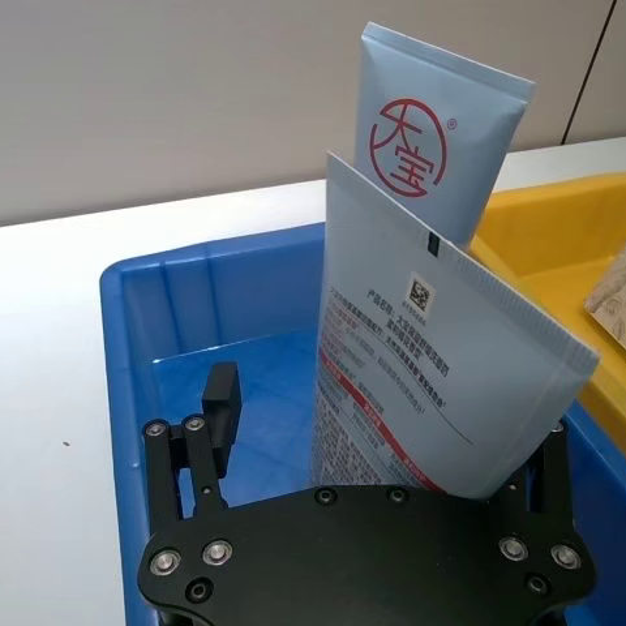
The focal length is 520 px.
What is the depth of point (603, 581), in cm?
19.5
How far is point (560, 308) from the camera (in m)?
0.356
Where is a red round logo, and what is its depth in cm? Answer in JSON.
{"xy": [406, 136], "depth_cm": 20.7}
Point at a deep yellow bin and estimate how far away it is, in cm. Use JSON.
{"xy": [551, 238], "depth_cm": 35.9}
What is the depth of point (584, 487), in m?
0.201
